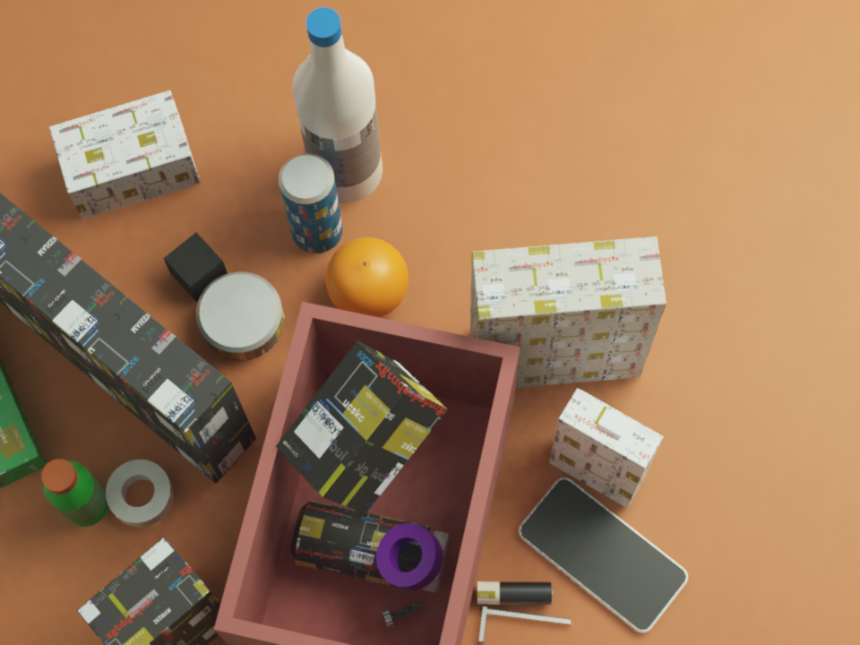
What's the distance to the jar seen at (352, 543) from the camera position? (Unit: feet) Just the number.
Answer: 4.8
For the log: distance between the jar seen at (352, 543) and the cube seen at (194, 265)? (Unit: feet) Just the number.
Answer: 1.1
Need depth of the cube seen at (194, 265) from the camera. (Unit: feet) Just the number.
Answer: 5.2
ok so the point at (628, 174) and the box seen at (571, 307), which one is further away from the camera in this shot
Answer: point at (628, 174)
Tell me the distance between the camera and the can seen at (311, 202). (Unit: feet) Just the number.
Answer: 5.0
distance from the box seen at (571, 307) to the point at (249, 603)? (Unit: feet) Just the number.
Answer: 1.3
